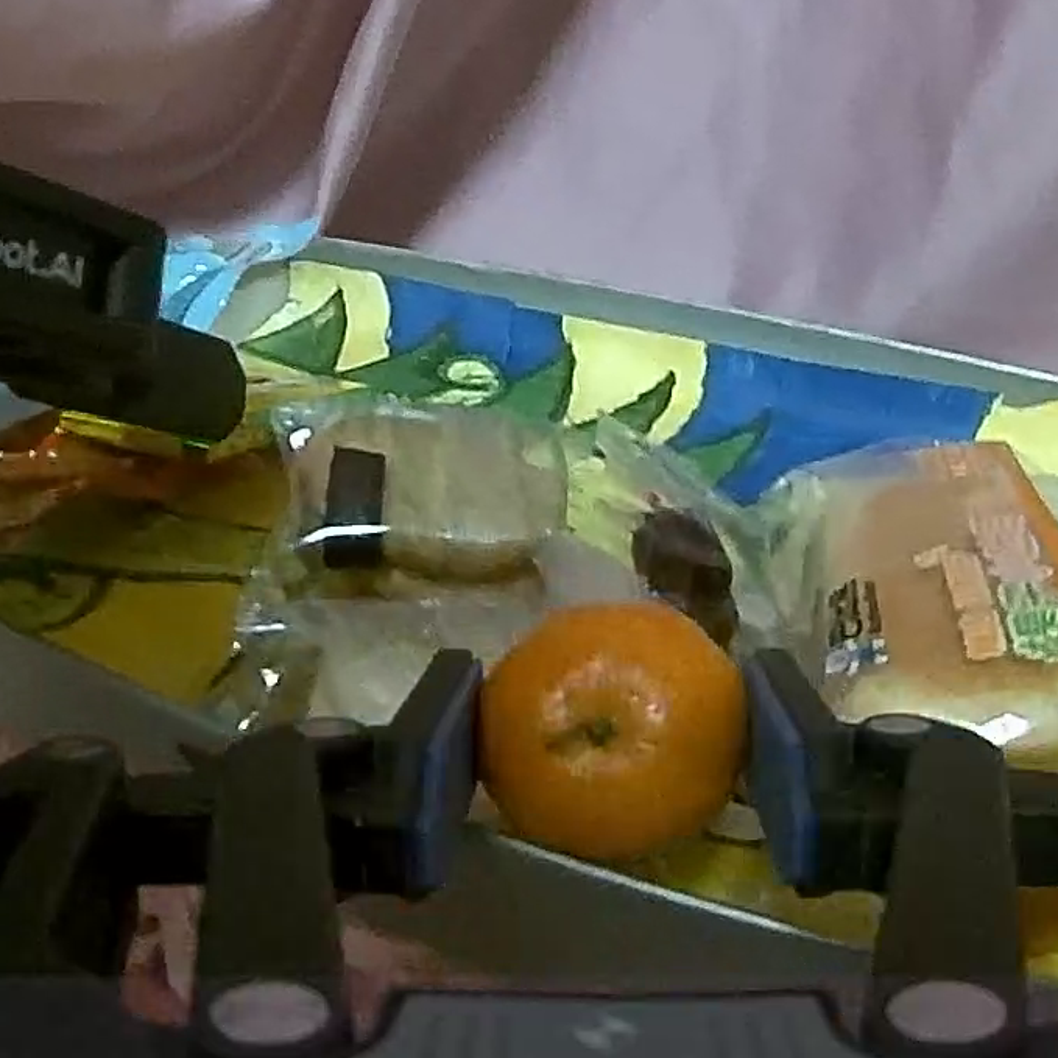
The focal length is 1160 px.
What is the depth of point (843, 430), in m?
0.365
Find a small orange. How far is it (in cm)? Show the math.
Location: (616, 720)
Endpoints: (612, 603), (612, 862)
Span in the image = 862 - 603 = 259 px
Physical span ≈ 3.1 cm
Depth = focal length * physical span / span in the image = 1160 * 3.1 / 259 = 13.9 cm
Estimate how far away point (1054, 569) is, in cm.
18.0
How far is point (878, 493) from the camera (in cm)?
21.6
